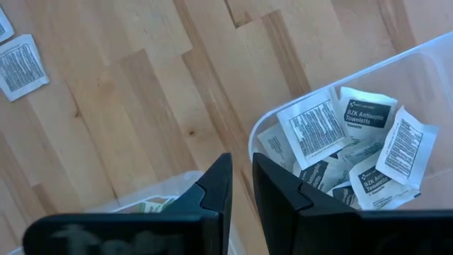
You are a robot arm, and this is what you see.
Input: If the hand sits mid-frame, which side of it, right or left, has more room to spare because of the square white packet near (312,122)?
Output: Left.
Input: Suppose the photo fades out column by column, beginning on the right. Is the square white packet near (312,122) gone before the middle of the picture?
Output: Yes.
